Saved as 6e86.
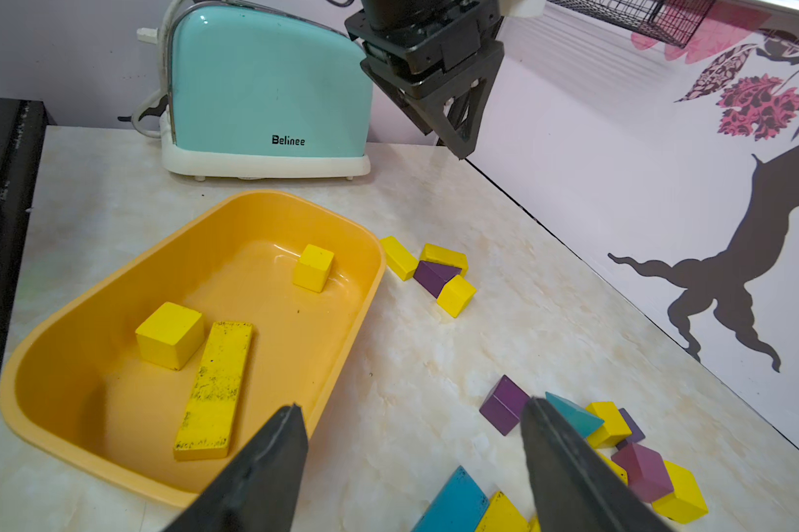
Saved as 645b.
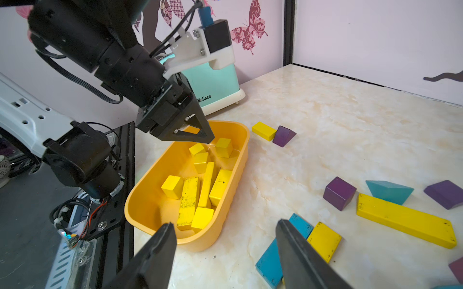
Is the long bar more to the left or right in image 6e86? left
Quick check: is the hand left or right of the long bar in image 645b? left
